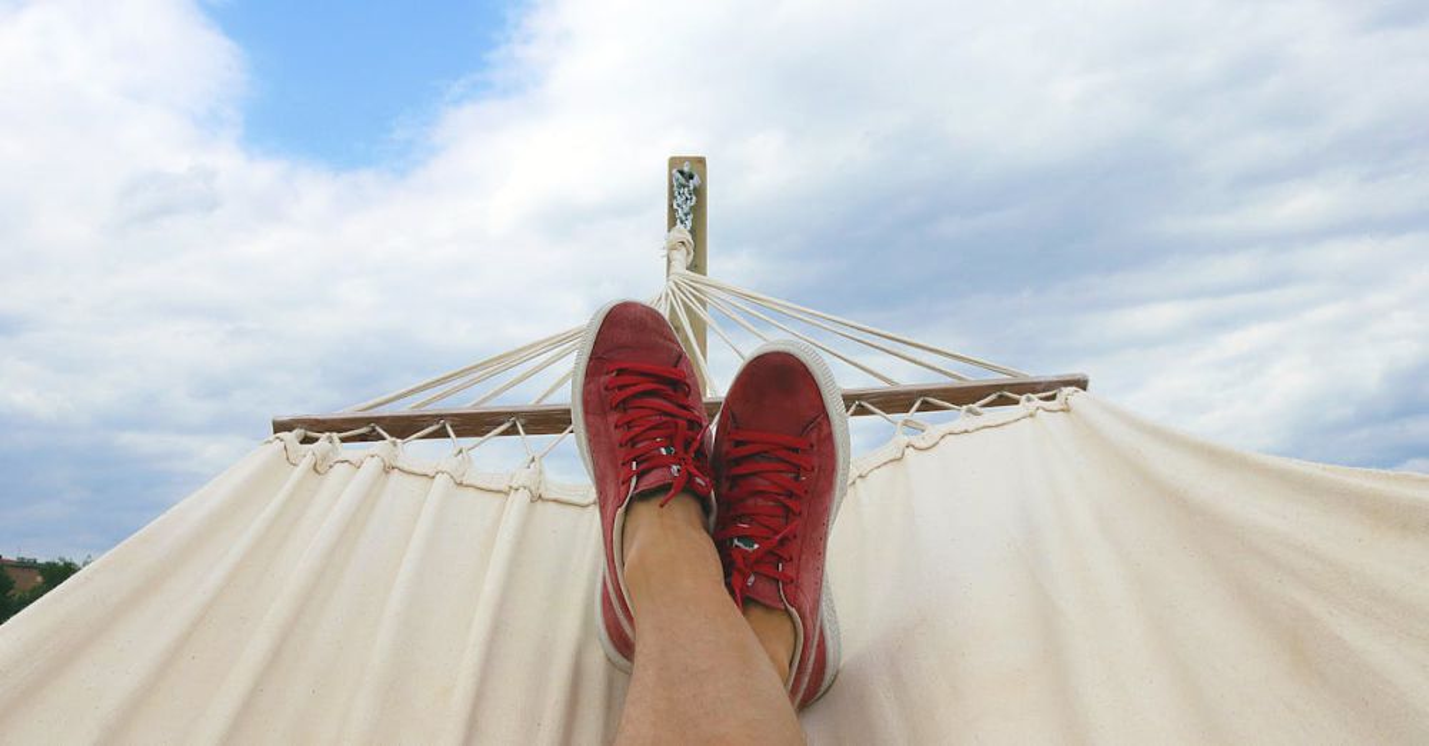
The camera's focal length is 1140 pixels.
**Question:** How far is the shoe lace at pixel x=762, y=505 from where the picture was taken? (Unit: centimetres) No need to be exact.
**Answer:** ~79 centimetres.

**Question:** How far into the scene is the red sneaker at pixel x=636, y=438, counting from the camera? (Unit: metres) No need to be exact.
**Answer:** ~0.83 metres.

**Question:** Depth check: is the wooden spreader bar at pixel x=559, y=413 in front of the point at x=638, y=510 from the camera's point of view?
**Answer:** No.

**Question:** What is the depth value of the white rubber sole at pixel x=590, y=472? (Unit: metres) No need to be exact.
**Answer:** ~0.86 metres.

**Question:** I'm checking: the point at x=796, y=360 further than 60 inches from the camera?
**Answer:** No.

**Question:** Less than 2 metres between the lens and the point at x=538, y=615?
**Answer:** Yes.

